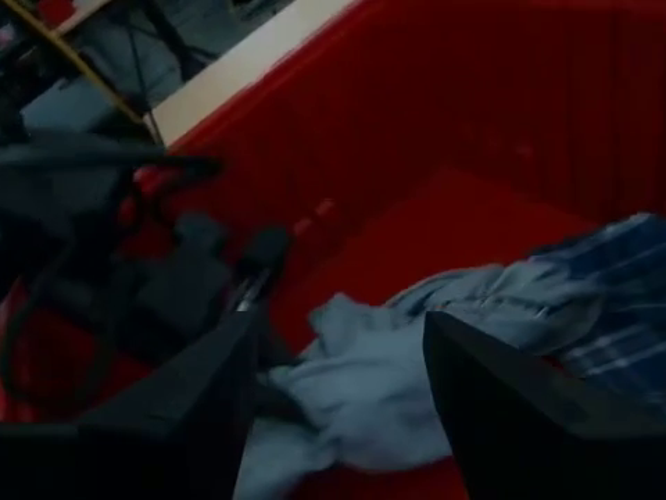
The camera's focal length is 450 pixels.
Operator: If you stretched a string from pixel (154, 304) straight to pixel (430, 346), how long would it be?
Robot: Approx. 0.170 meters
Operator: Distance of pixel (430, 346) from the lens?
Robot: Approx. 0.105 meters
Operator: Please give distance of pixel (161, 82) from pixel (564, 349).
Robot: Approx. 3.955 meters
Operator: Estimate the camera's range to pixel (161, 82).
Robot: Approx. 3.633 meters
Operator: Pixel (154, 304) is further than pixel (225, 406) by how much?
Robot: Approx. 0.151 meters
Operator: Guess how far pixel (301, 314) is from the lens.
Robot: Approx. 0.451 meters
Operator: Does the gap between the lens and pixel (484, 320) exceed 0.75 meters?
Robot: Nope
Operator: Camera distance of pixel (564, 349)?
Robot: Approx. 0.332 meters
